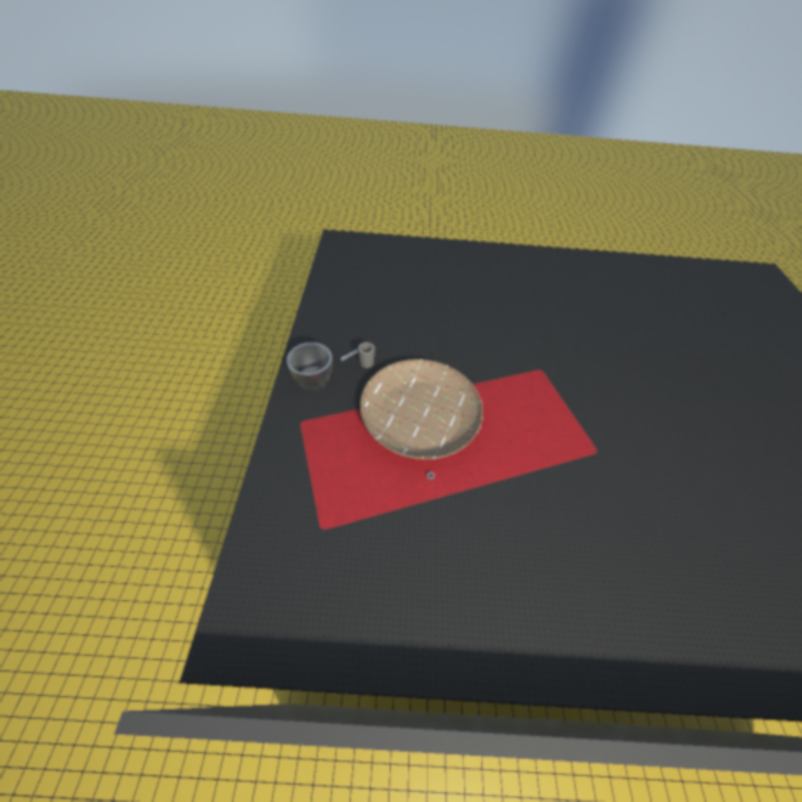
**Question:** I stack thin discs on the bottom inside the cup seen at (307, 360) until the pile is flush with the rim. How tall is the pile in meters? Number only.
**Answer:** 0.060

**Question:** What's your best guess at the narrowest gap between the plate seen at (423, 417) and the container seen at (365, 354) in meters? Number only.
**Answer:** 0.043

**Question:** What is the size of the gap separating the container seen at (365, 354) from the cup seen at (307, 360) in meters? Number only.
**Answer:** 0.065

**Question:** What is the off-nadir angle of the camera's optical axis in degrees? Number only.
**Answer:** 37

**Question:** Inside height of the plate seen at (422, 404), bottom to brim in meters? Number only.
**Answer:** 0.030

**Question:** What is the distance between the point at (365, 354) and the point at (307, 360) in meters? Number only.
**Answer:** 0.133

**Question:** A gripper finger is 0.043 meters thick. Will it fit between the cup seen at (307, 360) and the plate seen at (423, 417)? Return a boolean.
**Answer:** true

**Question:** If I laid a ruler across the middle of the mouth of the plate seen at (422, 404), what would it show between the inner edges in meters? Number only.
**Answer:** 0.248

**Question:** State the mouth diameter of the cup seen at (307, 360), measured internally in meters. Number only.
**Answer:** 0.083

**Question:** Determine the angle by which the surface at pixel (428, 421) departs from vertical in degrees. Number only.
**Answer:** 90

